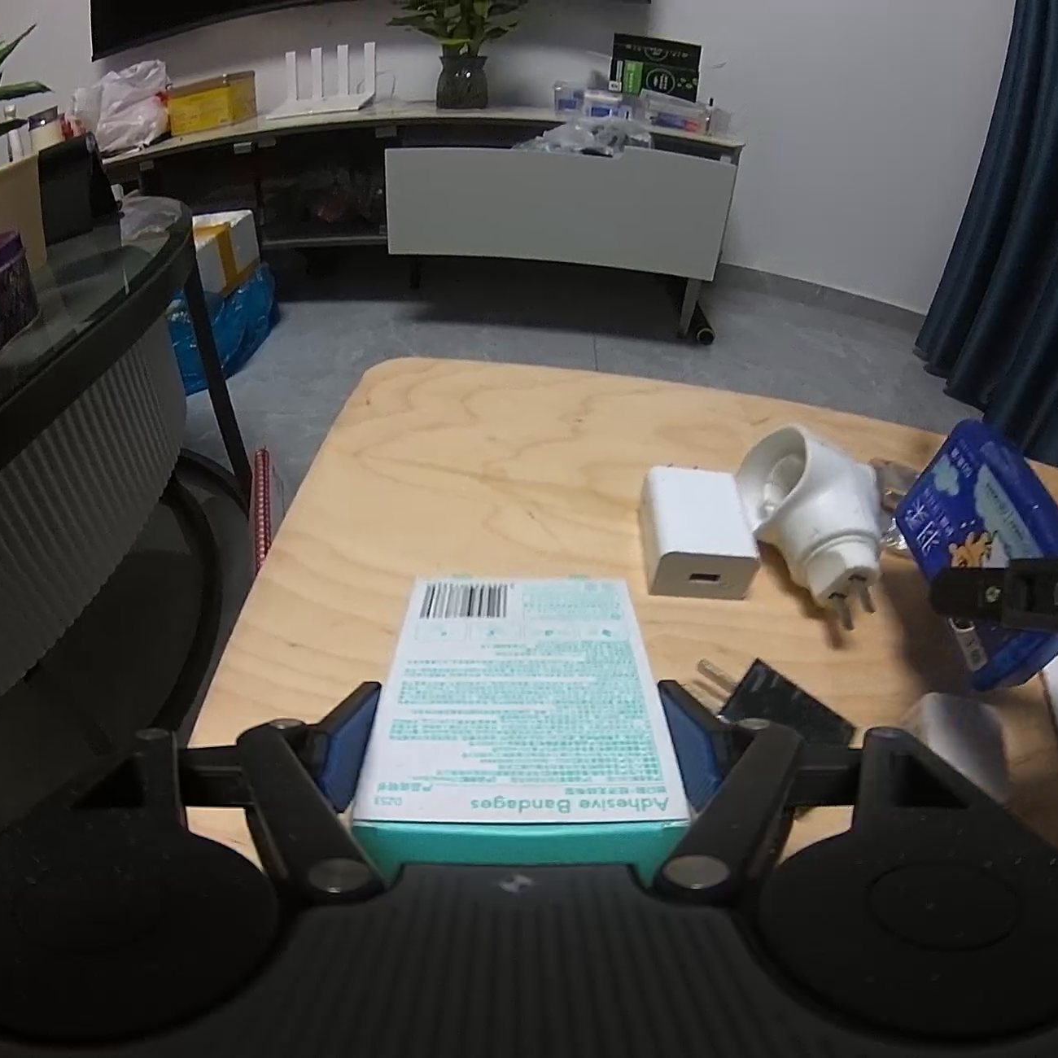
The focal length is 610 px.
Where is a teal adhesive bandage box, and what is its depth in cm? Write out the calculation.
Pixel: (520, 740)
Opposite edges: (372, 728), (667, 729)
Size in the image = √((667 − 372)² + (729 − 728)²) = 295 px
True size ≈ 6.2 cm
Depth = focal length × true size ÷ size in the image = 610 × 6.2 ÷ 295 = 12.8 cm
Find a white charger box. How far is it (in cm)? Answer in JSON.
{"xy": [696, 534], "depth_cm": 22.9}
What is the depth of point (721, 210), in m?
0.899
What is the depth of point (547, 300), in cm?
127.9
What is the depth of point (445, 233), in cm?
96.6
